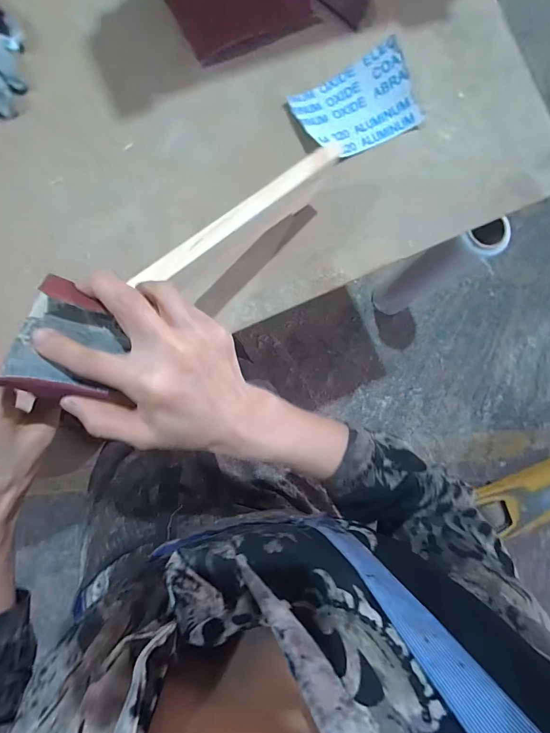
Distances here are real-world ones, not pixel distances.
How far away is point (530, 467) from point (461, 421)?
27.2 centimetres

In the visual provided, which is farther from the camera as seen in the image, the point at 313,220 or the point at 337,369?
the point at 337,369

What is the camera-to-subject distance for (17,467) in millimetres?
238

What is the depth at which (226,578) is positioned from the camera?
0.606 ft

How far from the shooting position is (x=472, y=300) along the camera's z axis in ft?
4.040

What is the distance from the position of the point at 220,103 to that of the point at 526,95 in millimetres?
408

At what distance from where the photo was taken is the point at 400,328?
46.18 inches

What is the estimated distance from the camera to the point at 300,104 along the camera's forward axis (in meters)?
0.428

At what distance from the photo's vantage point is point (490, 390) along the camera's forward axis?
1.225 meters

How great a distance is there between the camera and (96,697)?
14.9 centimetres

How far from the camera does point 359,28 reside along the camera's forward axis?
1.468 feet

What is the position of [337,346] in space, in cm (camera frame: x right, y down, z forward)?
(20.3, -6.4, 116.2)

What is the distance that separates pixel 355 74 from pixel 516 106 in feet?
0.748

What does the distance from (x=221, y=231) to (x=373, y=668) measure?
300mm

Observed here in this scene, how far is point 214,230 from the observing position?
0.294 m

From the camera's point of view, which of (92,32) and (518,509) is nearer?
(92,32)

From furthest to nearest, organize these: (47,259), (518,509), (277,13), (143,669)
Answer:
(518,509) → (277,13) → (47,259) → (143,669)

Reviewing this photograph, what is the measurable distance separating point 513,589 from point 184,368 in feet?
0.775

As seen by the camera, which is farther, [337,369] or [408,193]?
[337,369]

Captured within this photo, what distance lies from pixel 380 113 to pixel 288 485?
0.482m

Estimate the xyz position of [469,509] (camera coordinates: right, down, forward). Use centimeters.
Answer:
(14.3, 10.5, 26.1)

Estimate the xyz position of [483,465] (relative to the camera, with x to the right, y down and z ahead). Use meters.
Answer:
(0.698, 0.332, 1.192)

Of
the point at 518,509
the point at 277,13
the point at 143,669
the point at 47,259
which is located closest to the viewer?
the point at 143,669
